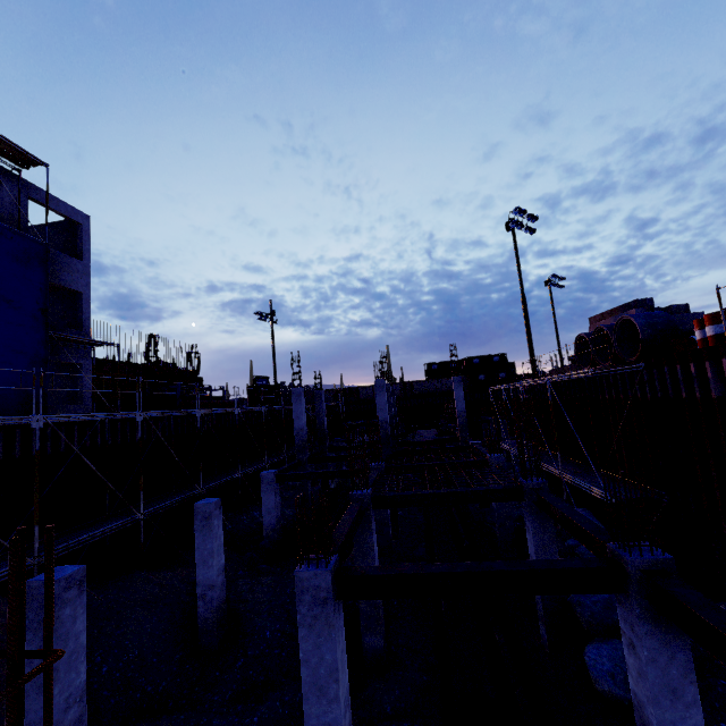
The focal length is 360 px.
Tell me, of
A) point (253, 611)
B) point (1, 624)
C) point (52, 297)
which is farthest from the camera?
point (52, 297)

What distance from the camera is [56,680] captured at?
627 cm

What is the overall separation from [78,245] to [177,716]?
22359 mm

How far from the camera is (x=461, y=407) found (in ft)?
82.3

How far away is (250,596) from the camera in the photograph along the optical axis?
1310 centimetres

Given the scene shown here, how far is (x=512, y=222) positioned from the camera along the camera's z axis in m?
24.0

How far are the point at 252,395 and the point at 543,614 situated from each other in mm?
35910

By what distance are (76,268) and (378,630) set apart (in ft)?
74.6

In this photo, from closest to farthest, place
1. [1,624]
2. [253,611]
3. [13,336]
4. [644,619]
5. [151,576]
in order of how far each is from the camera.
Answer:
1. [644,619]
2. [1,624]
3. [253,611]
4. [151,576]
5. [13,336]

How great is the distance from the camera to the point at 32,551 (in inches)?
422

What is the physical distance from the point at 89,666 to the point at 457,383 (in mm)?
21927

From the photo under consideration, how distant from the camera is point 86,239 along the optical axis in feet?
68.2

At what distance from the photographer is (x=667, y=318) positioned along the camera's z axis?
12.3m

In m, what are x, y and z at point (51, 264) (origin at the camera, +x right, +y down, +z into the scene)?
(-15.90, -5.01, 18.53)

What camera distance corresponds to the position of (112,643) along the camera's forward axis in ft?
34.9

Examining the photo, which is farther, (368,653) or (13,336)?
(13,336)

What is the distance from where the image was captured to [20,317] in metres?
15.1

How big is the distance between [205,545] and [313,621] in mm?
7023

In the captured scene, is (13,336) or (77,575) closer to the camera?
(77,575)

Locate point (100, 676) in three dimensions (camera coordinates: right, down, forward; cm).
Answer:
(-703, 839, 971)

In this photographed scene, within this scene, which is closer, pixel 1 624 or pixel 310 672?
pixel 310 672

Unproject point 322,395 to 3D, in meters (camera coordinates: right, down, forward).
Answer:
(-2.96, 2.37, 26.66)

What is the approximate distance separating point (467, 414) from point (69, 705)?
153 ft
